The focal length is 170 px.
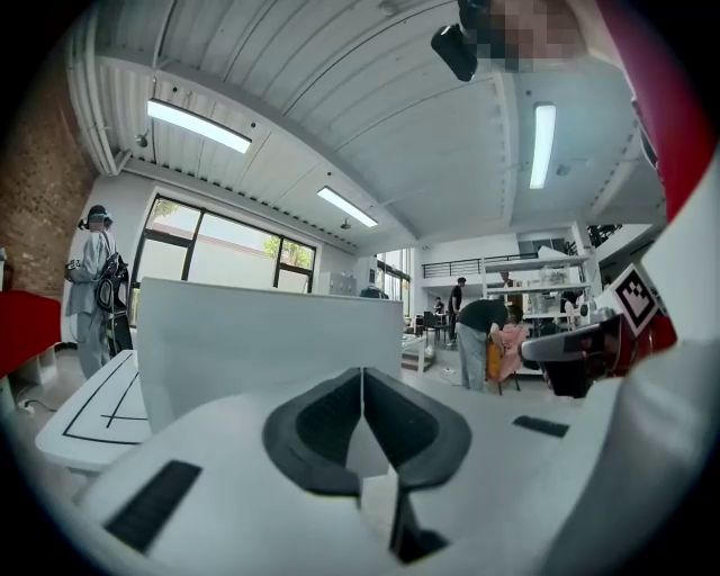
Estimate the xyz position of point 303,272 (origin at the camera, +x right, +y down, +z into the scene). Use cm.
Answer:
(-137.1, -35.1, 386.3)

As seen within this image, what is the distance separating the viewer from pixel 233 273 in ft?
8.715

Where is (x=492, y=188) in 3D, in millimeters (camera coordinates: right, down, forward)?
(2045, -1557, 2038)

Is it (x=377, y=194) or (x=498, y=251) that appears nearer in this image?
(x=377, y=194)

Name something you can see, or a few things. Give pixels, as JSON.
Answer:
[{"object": "door", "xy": [270, 339]}]

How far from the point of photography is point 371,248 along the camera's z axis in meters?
4.557

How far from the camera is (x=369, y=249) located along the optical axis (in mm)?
4606

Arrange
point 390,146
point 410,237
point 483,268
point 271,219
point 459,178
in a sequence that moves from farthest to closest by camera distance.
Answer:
point 410,237 → point 271,219 → point 483,268 → point 459,178 → point 390,146

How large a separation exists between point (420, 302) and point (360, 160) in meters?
4.295

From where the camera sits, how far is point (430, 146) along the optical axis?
5.171 ft

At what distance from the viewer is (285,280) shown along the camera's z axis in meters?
3.508

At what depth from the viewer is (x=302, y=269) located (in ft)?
12.594

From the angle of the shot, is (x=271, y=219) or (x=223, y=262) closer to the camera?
(x=223, y=262)

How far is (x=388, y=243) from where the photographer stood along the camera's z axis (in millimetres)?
4219

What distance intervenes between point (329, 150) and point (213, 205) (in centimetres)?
220.8

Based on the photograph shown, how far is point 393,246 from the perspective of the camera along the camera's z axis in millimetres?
4146

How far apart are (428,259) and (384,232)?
2261mm

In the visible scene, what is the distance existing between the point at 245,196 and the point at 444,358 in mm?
4862
